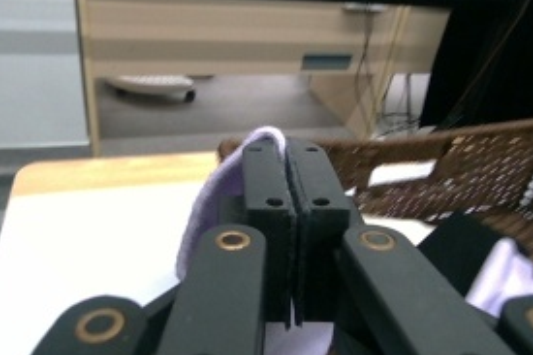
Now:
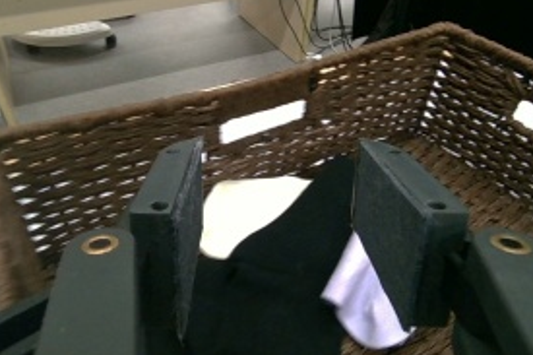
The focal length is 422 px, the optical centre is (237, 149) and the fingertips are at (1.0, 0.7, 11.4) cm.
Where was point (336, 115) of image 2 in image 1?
[456, 179]
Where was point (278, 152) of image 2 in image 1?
[407, 200]
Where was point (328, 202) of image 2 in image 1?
[452, 246]
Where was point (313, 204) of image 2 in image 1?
[437, 247]
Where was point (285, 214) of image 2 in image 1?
[420, 248]
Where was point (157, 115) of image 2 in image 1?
[334, 151]
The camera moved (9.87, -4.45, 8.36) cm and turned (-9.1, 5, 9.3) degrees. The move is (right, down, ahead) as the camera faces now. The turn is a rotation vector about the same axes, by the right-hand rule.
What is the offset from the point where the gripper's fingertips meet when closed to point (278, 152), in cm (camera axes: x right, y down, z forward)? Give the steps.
In image 1: (407, 200)
Lens distortion: small
Corrected for the turn = (407, 200) rotated by (9.1, -5, -9.3) degrees = (366, 108)
Shift in x = 366 - 278 = 88 px
Pixels from centre = 366 - 237 = 129 px
Depth = (focal length * move right - pixels from centre * move ahead) / shift = (422 * 9.87 - 129 * 8.36) / 88 = (4165.14 - 1078.44) / 88 = 3086.7 / 88 = 35.1 cm
Right of the camera = (x - centre x) * depth / focal length = (278 - 237) * 35.1 / 422 = 3.4 cm
Down from the camera = (y - centre y) * depth / focal length = (152 - 149) * 35.1 / 422 = 0.2 cm
Offset = (right, down, depth) - fingertips = (3.4, 0.2, 35.1) - (1.0, 0.7, 11.4) = (2.4, -0.5, 23.7) cm
Would the fingertips close on that exact spot? no
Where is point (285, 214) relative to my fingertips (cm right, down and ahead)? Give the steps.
In image 1: (420, 248)
Lens distortion: small
Corrected for the turn = (420, 248) rotated by (9.1, -5, -9.3) degrees = (382, 151)
Shift in x = 382 - 285 = 97 px
Pixels from centre = 382 - 237 = 145 px
Depth = (focal length * move right - pixels from centre * move ahead) / shift = (422 * 9.87 - 145 * 8.36) / 97 = (4165.14 - 1212.2) / 97 = 2952.94 / 97 = 30.4 cm
Right of the camera = (x - centre x) * depth / focal length = (285 - 237) * 30.4 / 422 = 3.5 cm
Down from the camera = (y - centre y) * depth / focal length = (214 - 149) * 30.4 / 422 = 4.7 cm
Offset = (right, down, depth) - fingertips = (3.5, 4.7, 30.4) - (1.0, 0.7, 11.4) = (2.5, 4.0, 19.0) cm
Would the fingertips close on that exact spot? no
